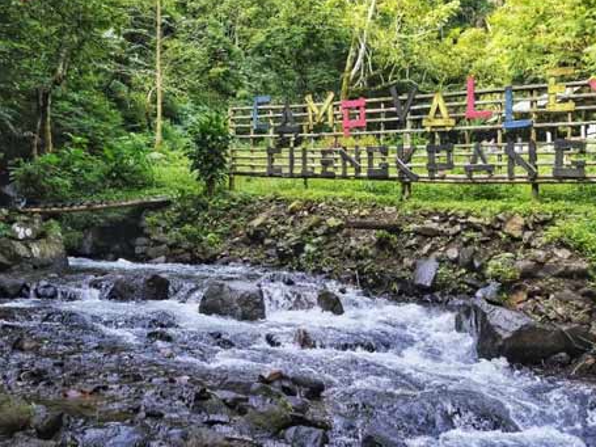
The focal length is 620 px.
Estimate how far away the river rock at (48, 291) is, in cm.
1000.8
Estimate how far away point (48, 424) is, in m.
4.676
